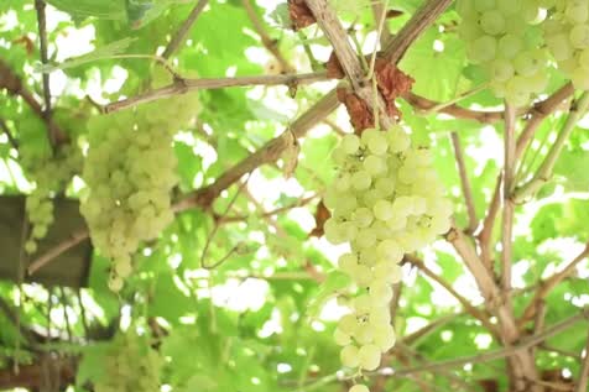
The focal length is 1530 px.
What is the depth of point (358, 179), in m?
1.210
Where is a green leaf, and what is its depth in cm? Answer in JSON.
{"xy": [89, 56], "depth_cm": 129.0}
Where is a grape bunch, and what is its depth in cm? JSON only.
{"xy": [379, 233], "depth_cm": 120.4}
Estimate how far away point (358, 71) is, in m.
1.267
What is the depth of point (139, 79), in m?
1.823
